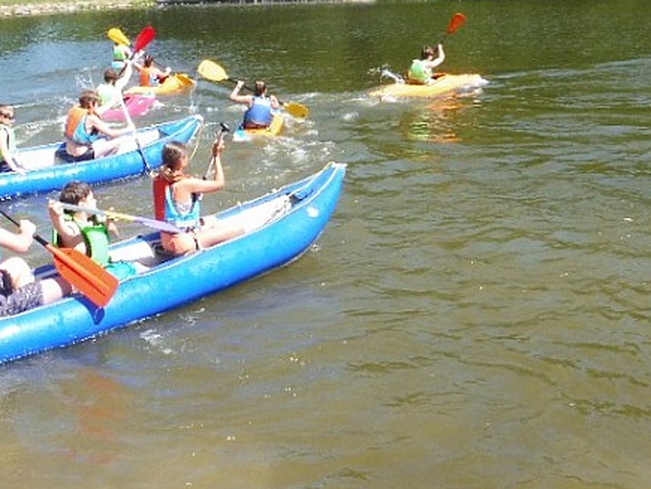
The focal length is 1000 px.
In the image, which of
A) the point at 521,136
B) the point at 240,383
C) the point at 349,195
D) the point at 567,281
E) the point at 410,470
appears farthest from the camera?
the point at 521,136

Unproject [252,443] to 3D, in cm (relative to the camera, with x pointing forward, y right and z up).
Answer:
(642, -48, -129)

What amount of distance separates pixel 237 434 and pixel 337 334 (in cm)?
183

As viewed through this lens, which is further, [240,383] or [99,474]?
[240,383]

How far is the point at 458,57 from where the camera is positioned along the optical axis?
2562 cm

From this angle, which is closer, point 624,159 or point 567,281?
point 567,281

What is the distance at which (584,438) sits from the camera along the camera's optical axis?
6.35 metres

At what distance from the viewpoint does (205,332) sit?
8.34 m

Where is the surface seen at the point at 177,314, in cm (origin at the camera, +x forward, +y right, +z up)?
(872, -131, -62)

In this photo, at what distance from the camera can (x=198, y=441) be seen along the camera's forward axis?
21.2ft

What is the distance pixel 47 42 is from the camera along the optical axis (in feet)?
129

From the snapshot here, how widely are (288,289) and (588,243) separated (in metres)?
3.16

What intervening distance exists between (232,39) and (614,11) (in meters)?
14.0

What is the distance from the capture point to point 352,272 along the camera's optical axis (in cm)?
969

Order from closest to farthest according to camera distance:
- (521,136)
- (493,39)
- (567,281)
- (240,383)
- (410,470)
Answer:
(410,470)
(240,383)
(567,281)
(521,136)
(493,39)

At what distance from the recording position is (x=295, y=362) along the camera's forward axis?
7.65m

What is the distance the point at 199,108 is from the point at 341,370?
14090 mm

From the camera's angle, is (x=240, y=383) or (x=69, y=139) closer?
(x=240, y=383)

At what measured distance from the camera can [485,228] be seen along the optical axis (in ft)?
35.7

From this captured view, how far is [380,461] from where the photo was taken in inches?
243

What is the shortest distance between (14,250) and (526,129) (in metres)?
10.6

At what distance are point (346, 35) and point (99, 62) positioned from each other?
8.34m

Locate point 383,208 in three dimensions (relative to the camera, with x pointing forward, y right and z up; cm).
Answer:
(1194, 69, 43)
